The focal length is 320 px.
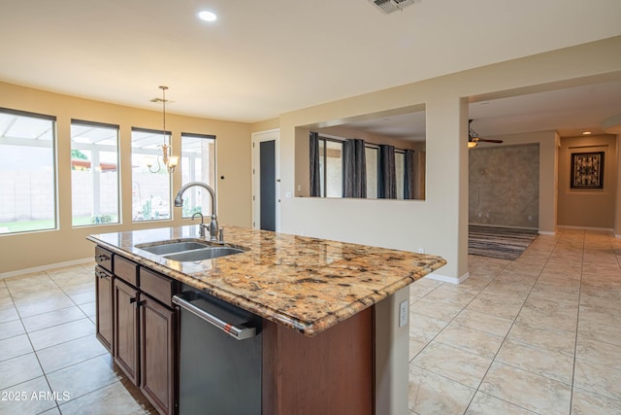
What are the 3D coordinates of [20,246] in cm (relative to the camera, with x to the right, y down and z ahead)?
(-408, 55, 458)

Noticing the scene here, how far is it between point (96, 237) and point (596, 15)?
14.1 feet

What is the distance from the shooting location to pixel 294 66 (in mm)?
3799

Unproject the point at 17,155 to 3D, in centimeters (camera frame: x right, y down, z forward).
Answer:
(-412, -72, 458)

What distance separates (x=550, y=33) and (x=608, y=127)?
17.0 feet

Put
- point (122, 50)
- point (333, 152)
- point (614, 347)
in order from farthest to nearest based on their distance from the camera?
point (333, 152) > point (122, 50) > point (614, 347)

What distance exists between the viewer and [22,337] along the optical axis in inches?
107

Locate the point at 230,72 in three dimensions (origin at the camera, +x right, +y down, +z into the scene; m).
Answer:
(-0.98, -1.65, 3.98)

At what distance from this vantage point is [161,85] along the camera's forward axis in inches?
174

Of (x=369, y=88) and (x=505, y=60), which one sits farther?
(x=369, y=88)

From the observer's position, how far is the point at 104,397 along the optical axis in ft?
6.49

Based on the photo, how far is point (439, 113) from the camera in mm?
4137

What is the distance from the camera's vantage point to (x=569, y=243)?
22.6ft

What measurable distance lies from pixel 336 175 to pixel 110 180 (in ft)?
15.3

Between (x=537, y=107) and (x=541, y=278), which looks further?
(x=537, y=107)

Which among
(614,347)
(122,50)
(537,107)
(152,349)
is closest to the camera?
(152,349)

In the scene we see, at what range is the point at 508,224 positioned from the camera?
363 inches

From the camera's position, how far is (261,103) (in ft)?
17.9

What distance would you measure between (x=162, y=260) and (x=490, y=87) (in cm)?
387

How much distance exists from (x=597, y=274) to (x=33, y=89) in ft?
27.2

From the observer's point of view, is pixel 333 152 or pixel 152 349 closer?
pixel 152 349

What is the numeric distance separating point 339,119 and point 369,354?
4.46 metres

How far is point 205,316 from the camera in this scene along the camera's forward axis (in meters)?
1.22
